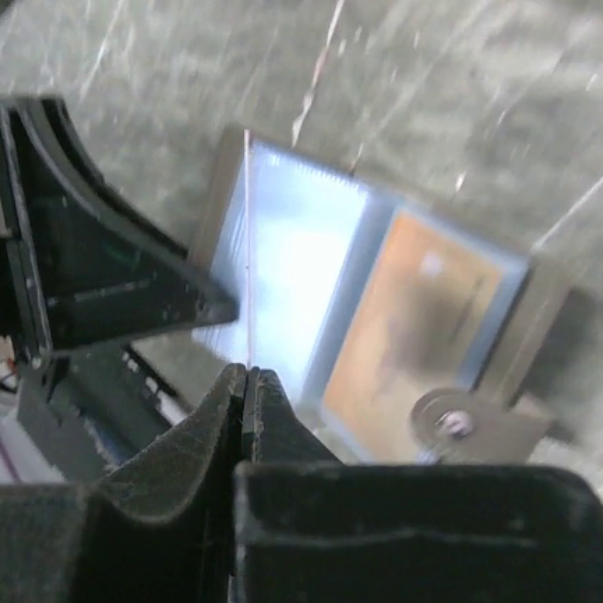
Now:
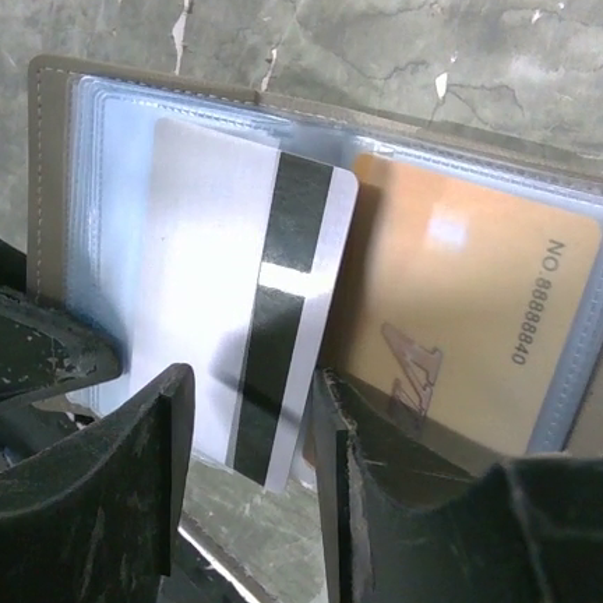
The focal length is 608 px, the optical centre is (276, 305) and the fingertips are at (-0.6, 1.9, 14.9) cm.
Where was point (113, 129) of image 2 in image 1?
[263, 177]
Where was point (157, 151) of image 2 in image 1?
[288, 195]
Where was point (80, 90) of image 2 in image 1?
[242, 155]
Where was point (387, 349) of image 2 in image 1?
[385, 331]
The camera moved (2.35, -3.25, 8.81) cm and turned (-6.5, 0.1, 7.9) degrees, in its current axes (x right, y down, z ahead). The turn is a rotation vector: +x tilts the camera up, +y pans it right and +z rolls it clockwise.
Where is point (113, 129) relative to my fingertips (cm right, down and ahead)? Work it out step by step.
In image 1: (263, 177)
Lens distortion: small
With the camera's turn undone = (263, 177) rotated by (6.5, -0.1, -7.9) degrees = (239, 106)
Disparity in x = 239 - 113 = 126 px
Pixels from centre = 239 - 276 = -37 px
Depth = (focal length × move right - pixels from centre × move ahead) / disparity = (608 × 2.35 - (-37) × 8.81) / 126 = (1428.8 - (-325.97)) / 126 = 1754.77 / 126 = 13.9 cm
Right of the camera = (x - centre x) × depth / focal length = (113 - 276) × 13.9 / 608 = -3.7 cm
Down from the camera = (y - centre y) × depth / focal length = (129 - 305) × 13.9 / 608 = -4.0 cm
From the fingertips = (right, down, depth) - fingertips = (-3.7, -4.0, 13.9) - (-0.6, 1.9, 14.9) = (-3.1, -5.9, -1.0) cm
If I closed now, would that point be between the fingertips? no
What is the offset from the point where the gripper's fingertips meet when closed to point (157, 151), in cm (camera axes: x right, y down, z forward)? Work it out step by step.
In image 1: (288, 195)
Lens distortion: small
With the camera's turn undone = (288, 195) rotated by (6.5, -0.1, -7.9) degrees = (267, 122)
Disparity in x = 267 - 157 = 110 px
Pixels from centre = 267 - 276 = -9 px
Depth = (focal length × move right - pixels from centre × move ahead) / disparity = (608 × 2.35 - (-9) × 8.81) / 110 = (1428.8 - (-79.29)) / 110 = 1508.09 / 110 = 13.7 cm
Right of the camera = (x - centre x) × depth / focal length = (157 - 276) × 13.7 / 608 = -2.7 cm
Down from the camera = (y - centre y) × depth / focal length = (151 - 305) × 13.7 / 608 = -3.5 cm
From the fingertips = (right, down, depth) - fingertips = (-2.7, -3.5, 13.7) - (-0.6, 1.9, 14.9) = (-2.1, -5.4, -1.2) cm
If I closed now, would that point be between the fingertips? no
